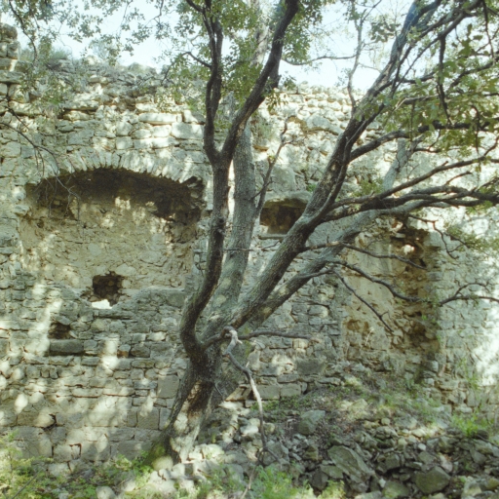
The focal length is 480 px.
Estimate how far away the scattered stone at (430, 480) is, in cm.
450.8
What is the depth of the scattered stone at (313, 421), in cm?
551.2
